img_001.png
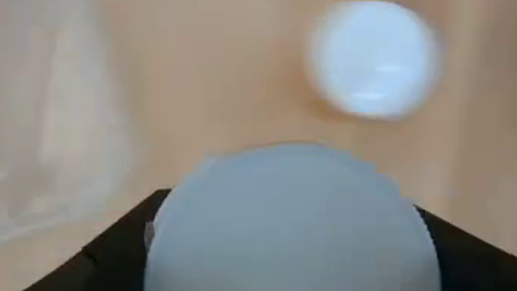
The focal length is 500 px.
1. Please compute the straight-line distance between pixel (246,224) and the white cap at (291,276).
11mm or so.
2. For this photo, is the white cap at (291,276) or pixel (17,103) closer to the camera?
The nearer one is the white cap at (291,276).
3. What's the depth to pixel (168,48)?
The camera is 254mm from pixel (168,48).
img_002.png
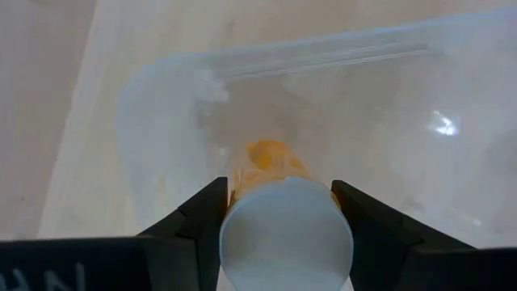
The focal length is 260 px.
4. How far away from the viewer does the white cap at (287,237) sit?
It's roughly 79mm from the lens.
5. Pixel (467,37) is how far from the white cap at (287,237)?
I get 186mm.
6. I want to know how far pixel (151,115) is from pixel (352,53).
Around 135mm, point to point.
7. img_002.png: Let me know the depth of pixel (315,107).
It's about 174mm away.
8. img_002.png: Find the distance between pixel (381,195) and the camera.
I'd estimate 194mm.
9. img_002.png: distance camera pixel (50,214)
Depth: 180mm.
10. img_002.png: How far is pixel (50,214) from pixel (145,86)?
It's about 114mm.
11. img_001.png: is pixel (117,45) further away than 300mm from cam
No.
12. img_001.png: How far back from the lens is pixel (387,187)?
Around 84mm.
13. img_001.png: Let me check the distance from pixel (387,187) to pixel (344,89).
Somewhere around 107mm.
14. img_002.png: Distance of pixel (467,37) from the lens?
It's 170mm away.
